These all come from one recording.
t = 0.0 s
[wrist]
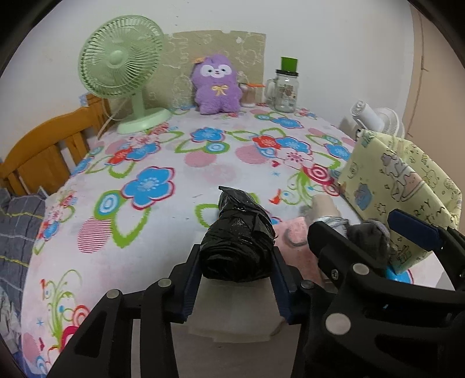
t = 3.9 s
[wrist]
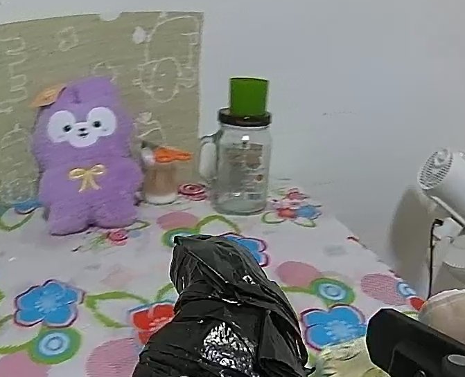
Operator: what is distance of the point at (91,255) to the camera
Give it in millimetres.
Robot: About 478 mm.
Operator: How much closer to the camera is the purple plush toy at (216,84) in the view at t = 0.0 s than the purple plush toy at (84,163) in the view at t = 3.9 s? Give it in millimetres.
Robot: 104 mm.
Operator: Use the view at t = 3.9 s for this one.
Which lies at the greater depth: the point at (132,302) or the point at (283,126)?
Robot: The point at (283,126).
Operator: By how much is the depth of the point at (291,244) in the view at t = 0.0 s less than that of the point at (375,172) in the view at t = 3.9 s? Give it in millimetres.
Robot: 686 mm.
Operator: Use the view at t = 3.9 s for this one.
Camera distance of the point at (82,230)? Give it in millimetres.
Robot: About 534 mm.
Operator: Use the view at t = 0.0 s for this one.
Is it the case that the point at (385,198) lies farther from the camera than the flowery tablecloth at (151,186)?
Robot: No.
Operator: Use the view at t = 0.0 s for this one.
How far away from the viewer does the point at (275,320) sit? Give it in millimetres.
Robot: About 102 mm.
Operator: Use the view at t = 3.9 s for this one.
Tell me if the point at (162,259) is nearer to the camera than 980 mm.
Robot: Yes.
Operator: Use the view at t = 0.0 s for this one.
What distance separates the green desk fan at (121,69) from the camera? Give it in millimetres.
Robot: About 245 mm.
